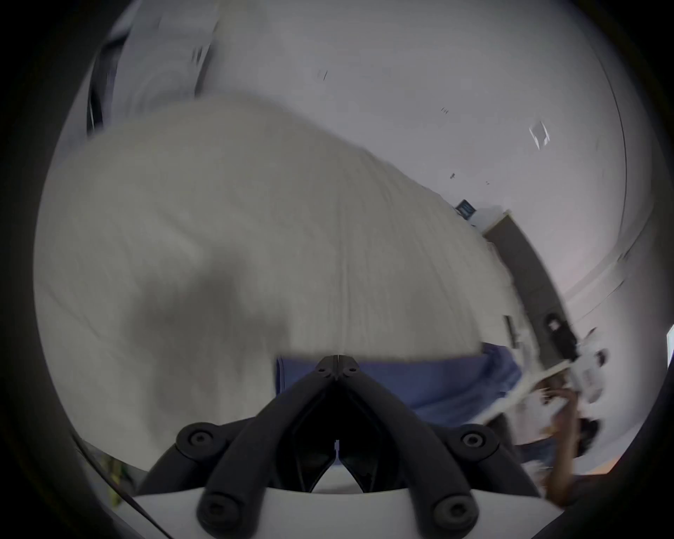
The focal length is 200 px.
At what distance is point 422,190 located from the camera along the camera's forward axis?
0.96 meters

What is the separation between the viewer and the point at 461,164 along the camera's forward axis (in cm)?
99.4

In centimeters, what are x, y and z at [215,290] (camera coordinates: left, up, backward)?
(13.0, -2.2, -18.7)

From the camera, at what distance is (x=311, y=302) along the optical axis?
241mm

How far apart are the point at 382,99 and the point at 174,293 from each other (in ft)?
3.81

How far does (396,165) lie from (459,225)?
0.51 meters

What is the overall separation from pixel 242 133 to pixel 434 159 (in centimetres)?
106.5

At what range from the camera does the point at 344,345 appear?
0.749 ft

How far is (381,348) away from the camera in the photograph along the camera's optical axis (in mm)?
251

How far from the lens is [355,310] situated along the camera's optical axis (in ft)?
0.88

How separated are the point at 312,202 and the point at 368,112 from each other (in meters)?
0.86

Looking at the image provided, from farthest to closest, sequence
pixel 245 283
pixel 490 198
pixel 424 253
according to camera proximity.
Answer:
pixel 490 198 → pixel 424 253 → pixel 245 283

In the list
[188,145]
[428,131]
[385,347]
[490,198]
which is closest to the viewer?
[385,347]

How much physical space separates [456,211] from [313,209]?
3.929ft

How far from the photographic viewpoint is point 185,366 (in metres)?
0.13

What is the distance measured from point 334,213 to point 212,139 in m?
0.36

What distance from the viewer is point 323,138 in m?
0.74

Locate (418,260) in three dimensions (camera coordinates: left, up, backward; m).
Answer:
(-0.187, 0.023, -0.436)

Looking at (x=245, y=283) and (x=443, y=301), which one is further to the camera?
(x=443, y=301)

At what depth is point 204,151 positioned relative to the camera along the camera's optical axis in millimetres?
311

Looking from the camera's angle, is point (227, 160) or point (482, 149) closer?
point (227, 160)

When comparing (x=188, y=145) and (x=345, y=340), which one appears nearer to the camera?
(x=345, y=340)

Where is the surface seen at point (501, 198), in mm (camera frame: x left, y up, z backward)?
(-1255, 553, -1125)
